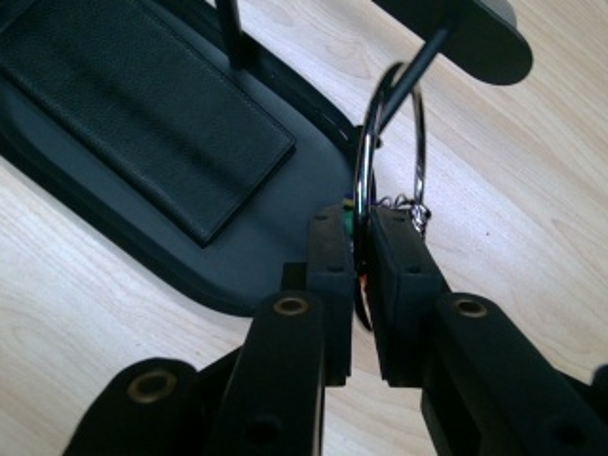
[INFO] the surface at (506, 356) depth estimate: 2 inches
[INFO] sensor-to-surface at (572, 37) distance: 12 inches
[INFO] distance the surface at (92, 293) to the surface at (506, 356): 11 inches
